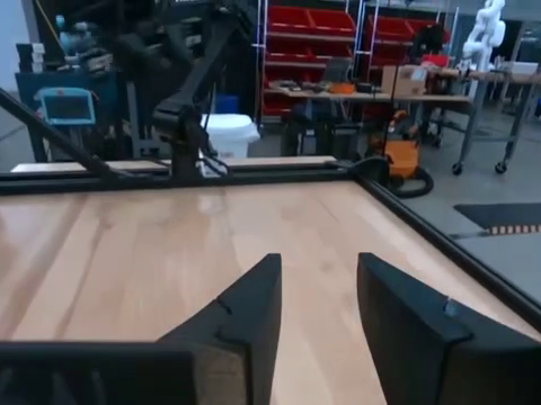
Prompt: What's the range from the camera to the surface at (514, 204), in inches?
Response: 113.2

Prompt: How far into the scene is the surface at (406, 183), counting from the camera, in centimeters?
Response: 321.3

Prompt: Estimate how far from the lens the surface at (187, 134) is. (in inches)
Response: 26.6

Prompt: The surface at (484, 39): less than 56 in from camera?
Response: no

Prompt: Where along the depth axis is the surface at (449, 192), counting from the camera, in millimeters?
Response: 3069

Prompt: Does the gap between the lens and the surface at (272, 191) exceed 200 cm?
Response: no

